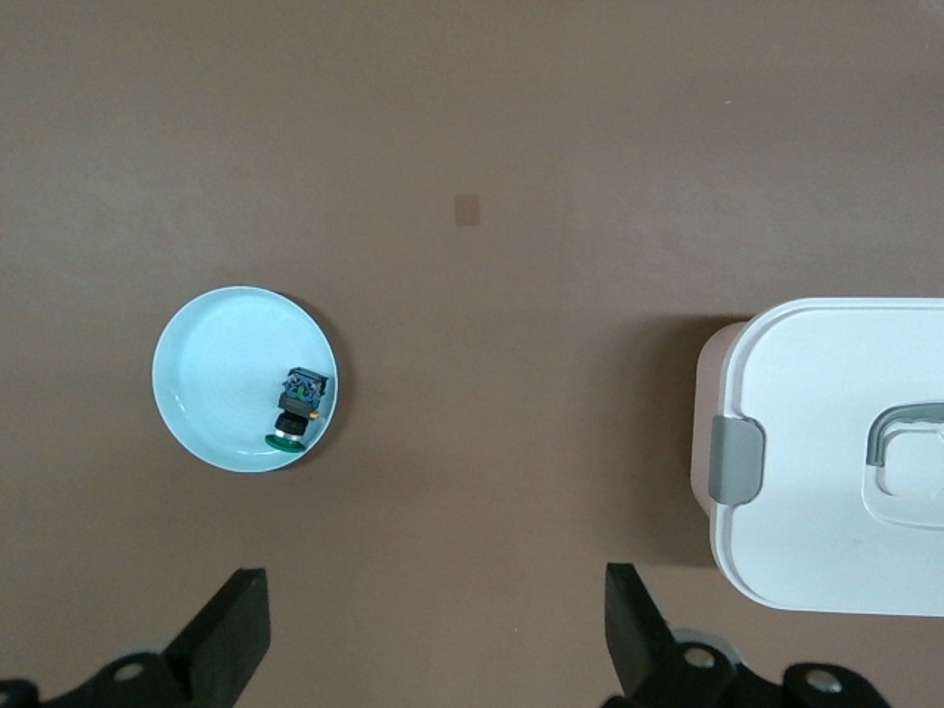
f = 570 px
how far is the hand from the lid located at (828, 435) at the finger tips
(in mm) Roughly is fine. Leave out the unit. Answer: 363
